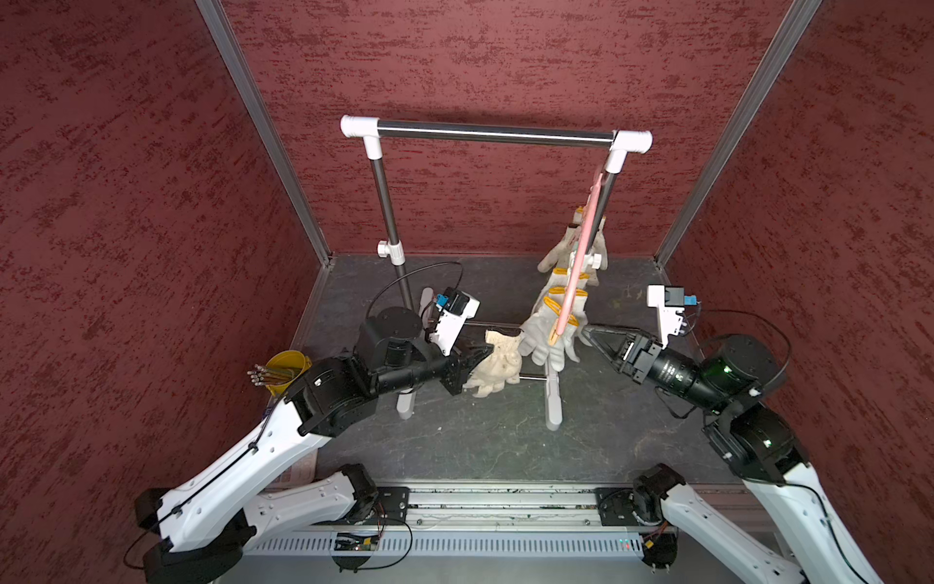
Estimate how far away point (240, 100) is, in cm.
82.9
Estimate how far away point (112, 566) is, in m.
0.547
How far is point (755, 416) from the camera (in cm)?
44.8
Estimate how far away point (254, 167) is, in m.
0.882
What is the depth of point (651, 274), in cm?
119.5
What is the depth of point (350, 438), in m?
0.855
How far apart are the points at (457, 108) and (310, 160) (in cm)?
44.1
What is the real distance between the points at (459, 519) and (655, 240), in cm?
103.7
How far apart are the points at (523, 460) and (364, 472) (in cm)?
35.6
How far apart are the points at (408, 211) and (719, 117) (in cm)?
88.2
